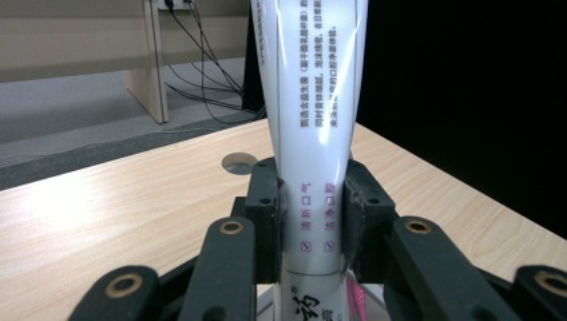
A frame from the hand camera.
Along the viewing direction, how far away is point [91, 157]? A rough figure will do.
I'd estimate 1296 mm.
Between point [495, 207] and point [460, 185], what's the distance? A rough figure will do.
Approximately 50 mm.
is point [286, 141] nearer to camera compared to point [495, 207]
Yes
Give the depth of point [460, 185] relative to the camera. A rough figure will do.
409 mm.
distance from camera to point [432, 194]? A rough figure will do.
It's roughly 383 mm from the lens.
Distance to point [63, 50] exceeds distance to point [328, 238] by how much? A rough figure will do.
Close to 1058 mm.
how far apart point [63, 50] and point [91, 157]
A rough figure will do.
Looks like 452 mm.
